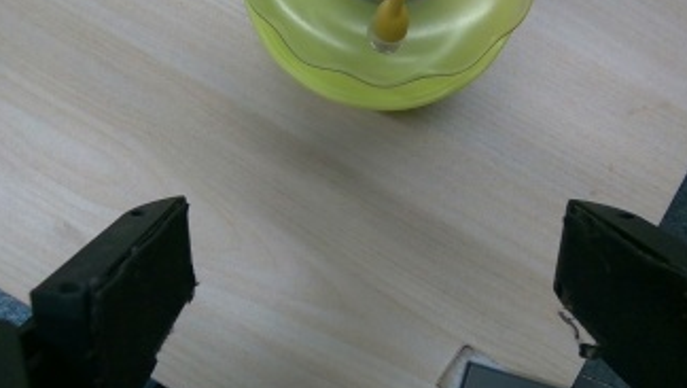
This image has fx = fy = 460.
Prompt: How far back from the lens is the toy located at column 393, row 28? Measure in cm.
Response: 10.6

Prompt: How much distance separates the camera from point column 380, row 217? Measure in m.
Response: 0.176

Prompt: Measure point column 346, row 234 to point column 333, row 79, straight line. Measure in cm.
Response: 6.7

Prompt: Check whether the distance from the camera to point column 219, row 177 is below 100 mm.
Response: no

